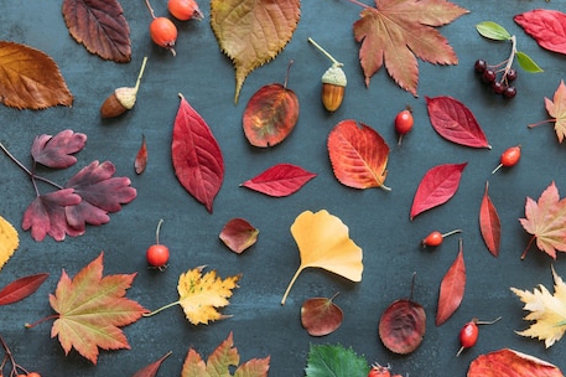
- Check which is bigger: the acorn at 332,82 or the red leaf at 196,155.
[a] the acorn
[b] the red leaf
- [b] the red leaf
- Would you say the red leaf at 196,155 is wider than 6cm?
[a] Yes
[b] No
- [b] No
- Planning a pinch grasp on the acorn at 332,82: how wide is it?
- 1.4cm
